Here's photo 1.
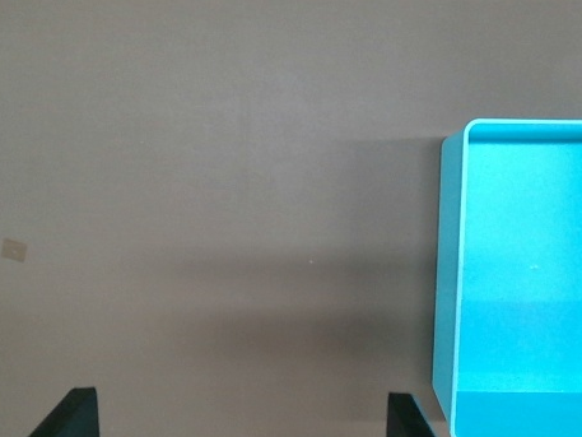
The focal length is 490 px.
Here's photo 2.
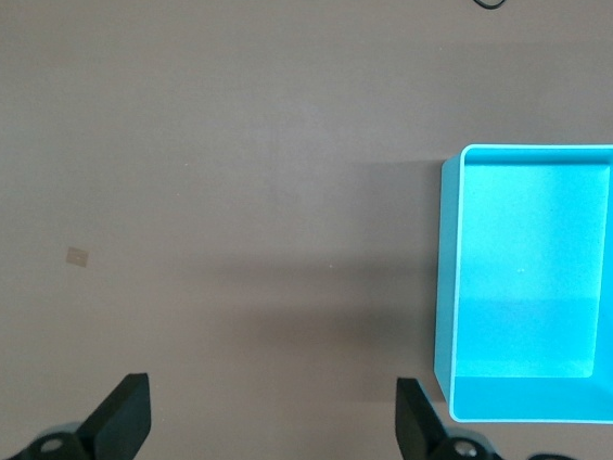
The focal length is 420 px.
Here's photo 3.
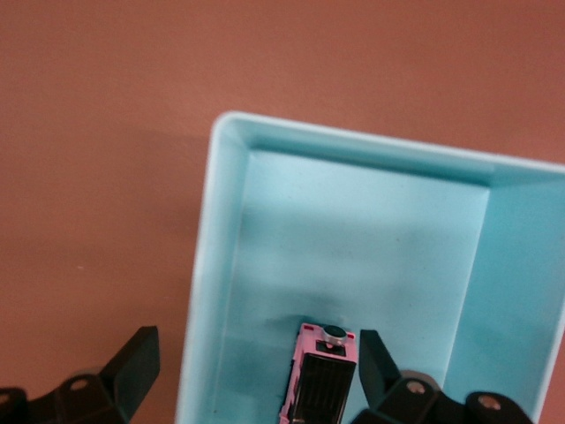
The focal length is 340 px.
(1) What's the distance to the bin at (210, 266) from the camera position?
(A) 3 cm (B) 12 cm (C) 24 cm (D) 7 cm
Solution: (C)
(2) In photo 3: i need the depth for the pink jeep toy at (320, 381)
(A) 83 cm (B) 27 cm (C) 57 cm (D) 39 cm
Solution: (B)
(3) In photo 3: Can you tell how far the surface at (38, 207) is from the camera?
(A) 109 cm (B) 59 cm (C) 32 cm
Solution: (C)
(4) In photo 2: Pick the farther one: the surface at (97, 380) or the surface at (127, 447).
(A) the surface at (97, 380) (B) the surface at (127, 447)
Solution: (A)
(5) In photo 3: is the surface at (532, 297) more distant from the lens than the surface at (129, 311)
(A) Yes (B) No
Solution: (B)
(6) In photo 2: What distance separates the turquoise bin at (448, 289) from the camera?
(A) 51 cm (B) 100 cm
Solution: (A)
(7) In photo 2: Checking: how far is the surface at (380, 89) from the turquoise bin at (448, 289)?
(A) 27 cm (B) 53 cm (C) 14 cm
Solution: (A)
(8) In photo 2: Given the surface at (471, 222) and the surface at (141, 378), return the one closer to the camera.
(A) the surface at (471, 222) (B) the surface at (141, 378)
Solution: (B)
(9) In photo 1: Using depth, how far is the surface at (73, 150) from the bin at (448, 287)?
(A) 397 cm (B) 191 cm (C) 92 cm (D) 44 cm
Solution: (D)
